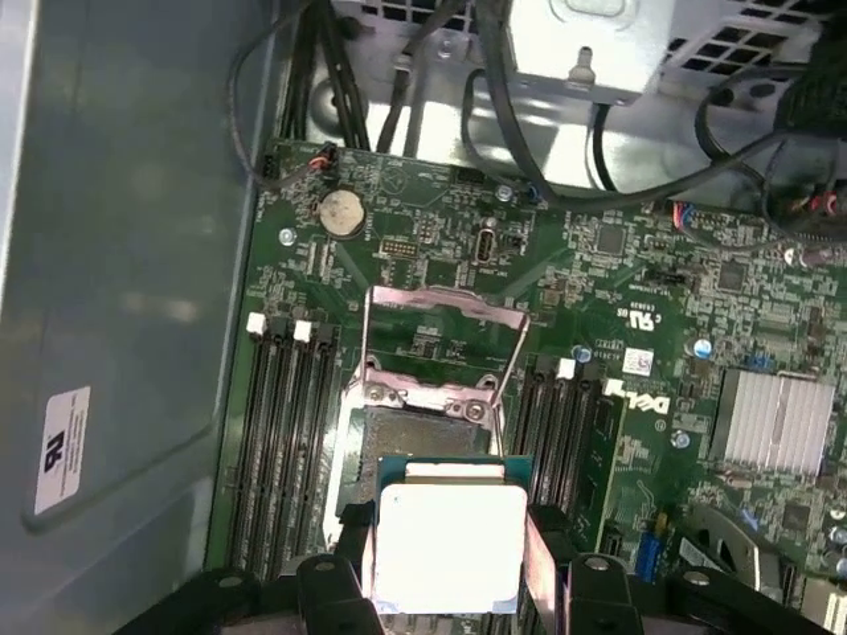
A grasp on the silver heatsink requires a jaw opening of about 4.5 centimetres.
Relative to the camera, the cpu sits at a depth of 14.6 centimetres.
The camera is separated from the open socket by 24.2 centimetres.
